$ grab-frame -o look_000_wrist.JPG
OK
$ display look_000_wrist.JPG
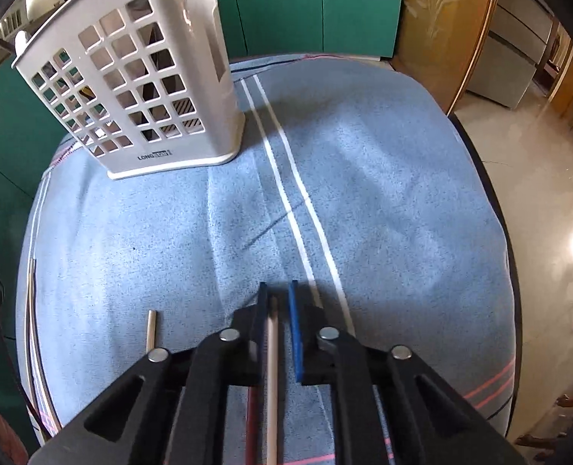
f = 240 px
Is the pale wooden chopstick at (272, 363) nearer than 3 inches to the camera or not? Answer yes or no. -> no
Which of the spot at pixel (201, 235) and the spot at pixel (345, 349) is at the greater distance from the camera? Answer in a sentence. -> In this photo, of the spot at pixel (201, 235) and the spot at pixel (345, 349), the more distant one is the spot at pixel (201, 235).
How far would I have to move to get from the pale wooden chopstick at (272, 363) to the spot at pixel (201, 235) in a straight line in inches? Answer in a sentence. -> The Euclidean distance from the pale wooden chopstick at (272, 363) to the spot at pixel (201, 235) measures 3.4 inches.
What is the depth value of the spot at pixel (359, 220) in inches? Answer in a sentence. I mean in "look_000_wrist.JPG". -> The estimated depth of the spot at pixel (359, 220) from the camera is 5.3 inches.
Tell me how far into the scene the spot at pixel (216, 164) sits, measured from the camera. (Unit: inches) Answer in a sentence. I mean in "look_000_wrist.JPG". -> Looking through the camera, the spot at pixel (216, 164) is about 6.2 inches away.
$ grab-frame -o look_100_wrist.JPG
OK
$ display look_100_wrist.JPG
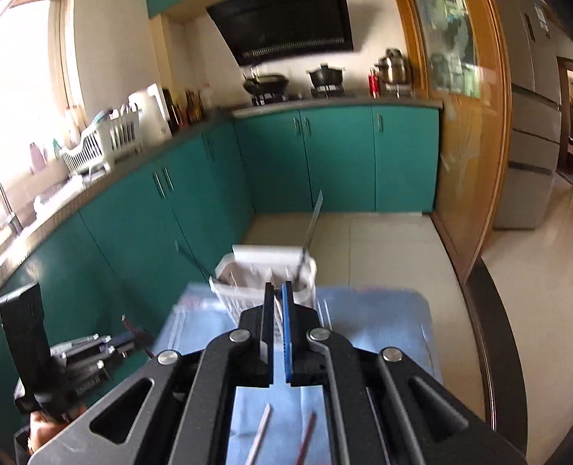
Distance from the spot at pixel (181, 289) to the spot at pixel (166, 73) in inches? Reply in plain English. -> Straight-line distance, the spot at pixel (166, 73) to the spot at pixel (181, 289): 58.4 inches.
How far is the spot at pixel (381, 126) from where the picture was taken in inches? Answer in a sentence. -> The image puts the spot at pixel (381, 126) at a depth of 45.7 inches.
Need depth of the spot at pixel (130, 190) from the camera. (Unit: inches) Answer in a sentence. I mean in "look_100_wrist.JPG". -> From the look of it, the spot at pixel (130, 190) is 25.8 inches from the camera.
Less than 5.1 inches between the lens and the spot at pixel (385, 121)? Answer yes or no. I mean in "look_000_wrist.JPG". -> no
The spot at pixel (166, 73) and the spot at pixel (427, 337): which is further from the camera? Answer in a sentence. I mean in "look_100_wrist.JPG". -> Checking the spot at pixel (166, 73) against the spot at pixel (427, 337), the farther from the camera turns out to be the spot at pixel (166, 73).
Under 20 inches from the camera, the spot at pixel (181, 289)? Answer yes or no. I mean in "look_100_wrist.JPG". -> no
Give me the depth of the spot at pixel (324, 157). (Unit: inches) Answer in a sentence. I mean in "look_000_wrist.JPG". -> The distance from the camera to the spot at pixel (324, 157) is 6.0 inches.
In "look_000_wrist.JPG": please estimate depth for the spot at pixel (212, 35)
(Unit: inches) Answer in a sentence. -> In camera coordinates, the spot at pixel (212, 35) has a depth of 3.9 inches.
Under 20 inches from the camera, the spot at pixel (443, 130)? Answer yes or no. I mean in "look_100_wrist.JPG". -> no
